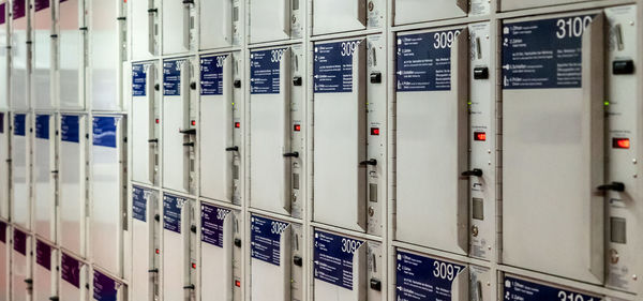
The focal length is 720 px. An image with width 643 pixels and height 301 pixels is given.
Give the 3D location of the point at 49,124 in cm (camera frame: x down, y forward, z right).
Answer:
(-29, 810, -305)

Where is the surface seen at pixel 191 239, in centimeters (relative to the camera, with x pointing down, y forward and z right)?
(70, 566, -102)

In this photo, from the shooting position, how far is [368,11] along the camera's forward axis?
381 centimetres

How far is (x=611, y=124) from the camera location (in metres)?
2.70

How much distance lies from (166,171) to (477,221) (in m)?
3.30

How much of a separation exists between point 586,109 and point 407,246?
1217 mm

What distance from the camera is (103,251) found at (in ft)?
22.6

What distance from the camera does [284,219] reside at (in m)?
4.50

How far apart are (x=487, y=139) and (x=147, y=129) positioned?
3706 mm

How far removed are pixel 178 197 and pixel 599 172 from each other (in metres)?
3.77

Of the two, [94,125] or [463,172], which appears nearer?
[463,172]

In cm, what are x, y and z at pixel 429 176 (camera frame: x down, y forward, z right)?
(12, 345, 52)

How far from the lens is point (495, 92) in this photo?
311 centimetres

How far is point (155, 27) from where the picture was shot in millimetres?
6074

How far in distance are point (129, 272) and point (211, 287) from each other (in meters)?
1.50

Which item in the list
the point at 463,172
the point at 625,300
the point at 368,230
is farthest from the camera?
the point at 368,230

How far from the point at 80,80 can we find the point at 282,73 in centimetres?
358

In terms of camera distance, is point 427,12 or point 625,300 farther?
point 427,12

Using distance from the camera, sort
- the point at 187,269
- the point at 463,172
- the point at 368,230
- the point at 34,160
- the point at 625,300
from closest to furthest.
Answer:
the point at 625,300
the point at 463,172
the point at 368,230
the point at 187,269
the point at 34,160

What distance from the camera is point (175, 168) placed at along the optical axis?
5.76 m

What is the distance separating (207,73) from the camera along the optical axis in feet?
17.4

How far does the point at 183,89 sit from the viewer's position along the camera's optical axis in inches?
219

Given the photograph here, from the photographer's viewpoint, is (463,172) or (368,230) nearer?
(463,172)
